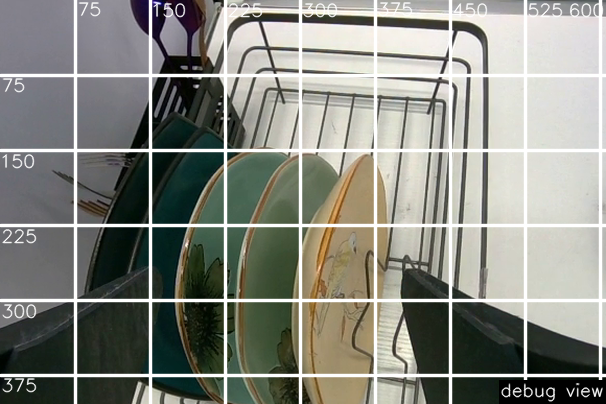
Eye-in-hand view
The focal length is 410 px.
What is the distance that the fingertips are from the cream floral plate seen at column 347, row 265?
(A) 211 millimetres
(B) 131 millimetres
(B)
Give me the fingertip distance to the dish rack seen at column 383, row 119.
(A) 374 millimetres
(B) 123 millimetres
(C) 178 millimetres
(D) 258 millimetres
(A)
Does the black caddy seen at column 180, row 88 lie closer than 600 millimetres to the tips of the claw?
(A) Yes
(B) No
(A)
